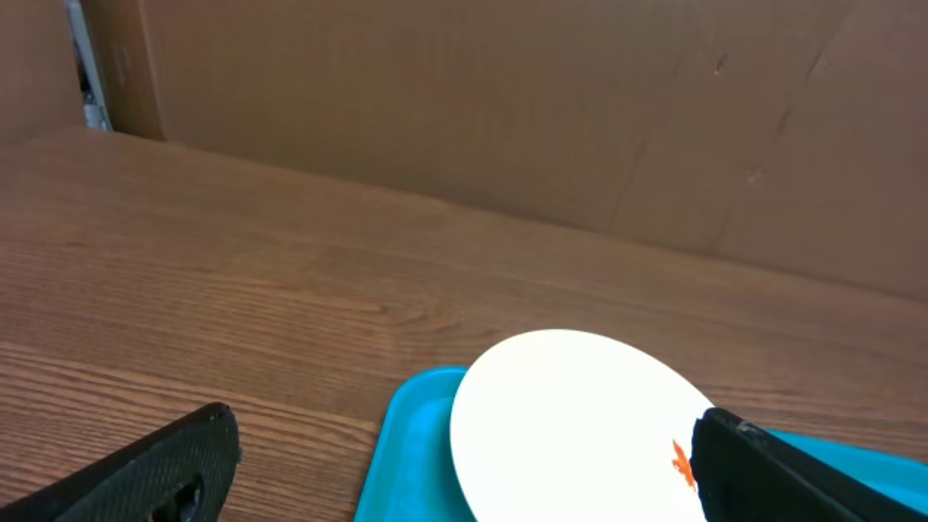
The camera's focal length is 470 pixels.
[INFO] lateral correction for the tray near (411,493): Left
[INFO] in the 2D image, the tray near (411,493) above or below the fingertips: Below
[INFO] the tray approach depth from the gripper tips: 0.103 m
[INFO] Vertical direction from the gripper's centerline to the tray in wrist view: Down
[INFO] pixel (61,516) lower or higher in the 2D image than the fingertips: Lower
